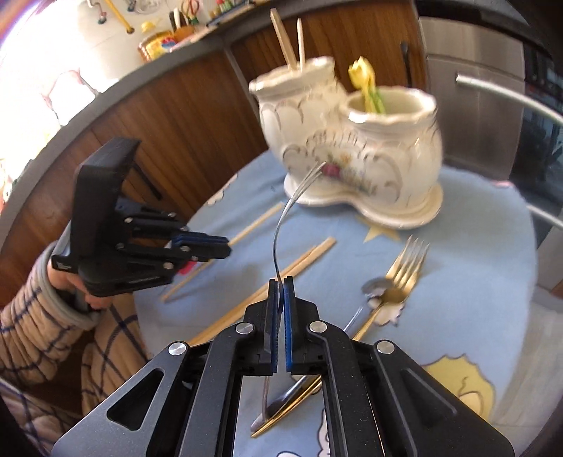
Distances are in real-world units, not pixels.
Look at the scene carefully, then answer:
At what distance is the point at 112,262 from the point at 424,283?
0.259 metres

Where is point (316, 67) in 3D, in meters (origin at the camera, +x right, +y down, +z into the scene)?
(0.027, -0.130, 0.132)

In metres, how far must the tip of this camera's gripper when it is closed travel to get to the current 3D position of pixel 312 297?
0.063

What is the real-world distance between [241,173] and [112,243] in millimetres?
236

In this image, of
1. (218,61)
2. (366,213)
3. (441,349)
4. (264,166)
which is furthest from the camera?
(218,61)

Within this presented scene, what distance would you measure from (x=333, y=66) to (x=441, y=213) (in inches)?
6.94

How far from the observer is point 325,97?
0.149 metres

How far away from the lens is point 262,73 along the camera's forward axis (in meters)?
0.450

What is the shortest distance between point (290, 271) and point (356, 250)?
0.066 m

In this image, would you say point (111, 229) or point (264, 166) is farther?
point (264, 166)

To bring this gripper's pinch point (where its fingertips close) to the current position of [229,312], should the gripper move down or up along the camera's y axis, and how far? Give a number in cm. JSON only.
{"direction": "down", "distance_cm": 4.2}

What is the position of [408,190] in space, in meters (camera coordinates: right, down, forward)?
(0.098, -0.032, 0.146)

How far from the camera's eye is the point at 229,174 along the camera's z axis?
0.583 m

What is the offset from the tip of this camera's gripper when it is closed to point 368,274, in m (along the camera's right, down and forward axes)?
(0.074, 0.001, 0.048)

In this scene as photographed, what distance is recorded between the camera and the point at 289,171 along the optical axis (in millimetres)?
212

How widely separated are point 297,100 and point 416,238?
16.4 cm

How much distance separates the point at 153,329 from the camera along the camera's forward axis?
0.699ft

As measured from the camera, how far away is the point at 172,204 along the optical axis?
480mm

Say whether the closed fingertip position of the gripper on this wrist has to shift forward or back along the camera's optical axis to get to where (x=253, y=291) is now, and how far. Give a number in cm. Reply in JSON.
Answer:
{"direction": "forward", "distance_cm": 7.7}

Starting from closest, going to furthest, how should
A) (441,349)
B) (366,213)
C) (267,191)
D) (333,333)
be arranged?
(333,333), (441,349), (366,213), (267,191)

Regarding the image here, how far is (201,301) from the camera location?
0.218 m

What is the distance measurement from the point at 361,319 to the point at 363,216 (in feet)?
0.360

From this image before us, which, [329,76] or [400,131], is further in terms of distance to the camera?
[329,76]

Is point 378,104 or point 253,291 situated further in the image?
point 253,291

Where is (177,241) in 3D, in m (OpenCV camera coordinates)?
(-0.102, 0.009, 0.195)

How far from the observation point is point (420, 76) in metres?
0.251

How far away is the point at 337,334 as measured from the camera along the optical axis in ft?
0.236
